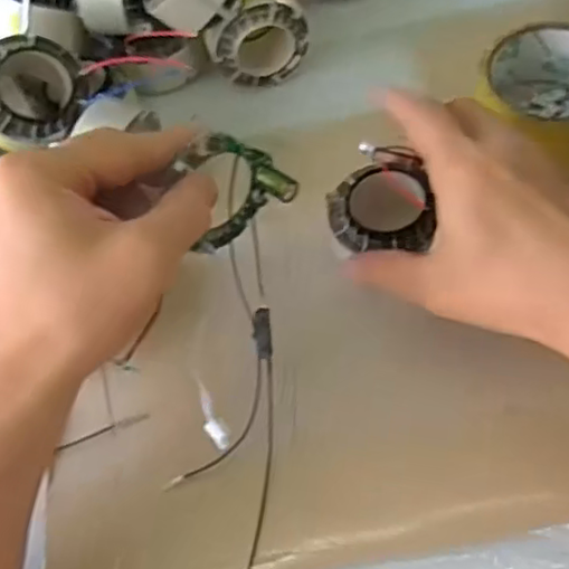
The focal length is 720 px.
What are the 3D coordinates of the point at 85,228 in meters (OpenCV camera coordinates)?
(-0.074, -0.021, 0.270)

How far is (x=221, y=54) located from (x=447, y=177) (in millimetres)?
209

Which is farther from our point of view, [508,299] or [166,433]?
[166,433]

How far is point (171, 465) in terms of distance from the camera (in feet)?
1.251

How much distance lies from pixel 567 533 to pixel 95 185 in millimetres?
264

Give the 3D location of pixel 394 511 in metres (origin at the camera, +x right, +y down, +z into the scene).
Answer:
(0.055, 0.114, 0.370)

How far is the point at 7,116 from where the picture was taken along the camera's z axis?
0.404 metres

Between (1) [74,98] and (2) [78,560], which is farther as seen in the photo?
(1) [74,98]

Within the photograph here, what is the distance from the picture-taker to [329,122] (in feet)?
1.573

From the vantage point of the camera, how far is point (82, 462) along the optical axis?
368mm

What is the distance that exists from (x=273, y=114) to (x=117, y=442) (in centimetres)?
23.7

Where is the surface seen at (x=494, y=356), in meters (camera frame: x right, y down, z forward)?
(0.105, 0.036, 0.362)

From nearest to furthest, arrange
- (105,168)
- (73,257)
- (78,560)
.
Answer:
(73,257) → (105,168) → (78,560)

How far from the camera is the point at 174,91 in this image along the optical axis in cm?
49.9

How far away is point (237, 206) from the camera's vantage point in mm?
357

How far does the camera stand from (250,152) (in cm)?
34.5

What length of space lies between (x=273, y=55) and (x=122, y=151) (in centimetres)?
20.8

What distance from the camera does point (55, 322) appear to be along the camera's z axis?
0.875ft

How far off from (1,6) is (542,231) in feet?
1.174

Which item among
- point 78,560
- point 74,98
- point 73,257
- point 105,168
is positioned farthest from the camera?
point 74,98

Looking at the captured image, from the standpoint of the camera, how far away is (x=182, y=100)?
49.6cm

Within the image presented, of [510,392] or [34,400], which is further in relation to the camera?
[510,392]

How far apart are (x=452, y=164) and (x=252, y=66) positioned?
8.12 inches
